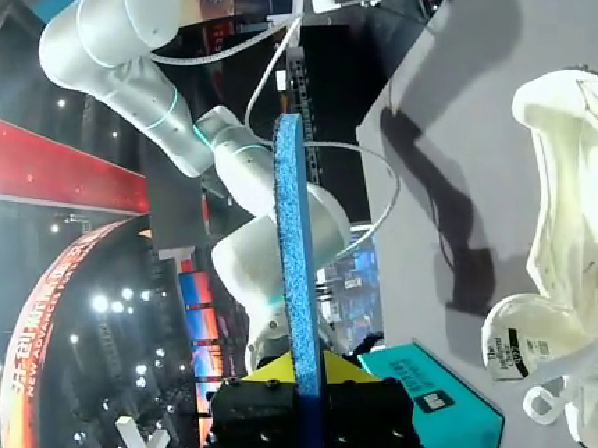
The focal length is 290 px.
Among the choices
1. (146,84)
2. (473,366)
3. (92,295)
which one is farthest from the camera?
(92,295)

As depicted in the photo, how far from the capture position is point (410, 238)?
0.611 metres

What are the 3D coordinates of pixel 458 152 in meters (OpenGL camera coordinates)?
(0.233, 0.110, -0.382)

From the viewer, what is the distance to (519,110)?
0.407ft

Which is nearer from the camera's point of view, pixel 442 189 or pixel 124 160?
pixel 442 189

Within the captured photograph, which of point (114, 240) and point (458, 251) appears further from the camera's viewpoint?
point (114, 240)

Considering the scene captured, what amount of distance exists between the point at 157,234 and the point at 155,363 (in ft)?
16.659

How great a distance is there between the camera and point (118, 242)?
5.151 metres

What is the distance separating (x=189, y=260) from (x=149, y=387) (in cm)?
309.0

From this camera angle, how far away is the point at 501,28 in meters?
0.219

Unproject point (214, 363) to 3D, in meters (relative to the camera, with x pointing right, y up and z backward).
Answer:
(-2.024, -3.213, -6.137)

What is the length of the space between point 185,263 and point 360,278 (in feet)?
13.076

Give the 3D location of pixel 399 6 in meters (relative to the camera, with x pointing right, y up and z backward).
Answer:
(0.575, 1.354, -1.363)

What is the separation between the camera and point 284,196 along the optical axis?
0.280 ft

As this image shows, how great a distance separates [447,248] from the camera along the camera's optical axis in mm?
454

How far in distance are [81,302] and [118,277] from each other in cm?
112.5

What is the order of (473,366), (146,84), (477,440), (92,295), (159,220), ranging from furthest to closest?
(92,295)
(159,220)
(146,84)
(473,366)
(477,440)

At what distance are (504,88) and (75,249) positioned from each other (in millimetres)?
5636

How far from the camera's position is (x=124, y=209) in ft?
16.529

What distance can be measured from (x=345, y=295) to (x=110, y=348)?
15.189 ft

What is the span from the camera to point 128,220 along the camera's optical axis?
540.0 centimetres

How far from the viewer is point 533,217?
0.243m

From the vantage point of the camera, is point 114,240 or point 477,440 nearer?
point 477,440
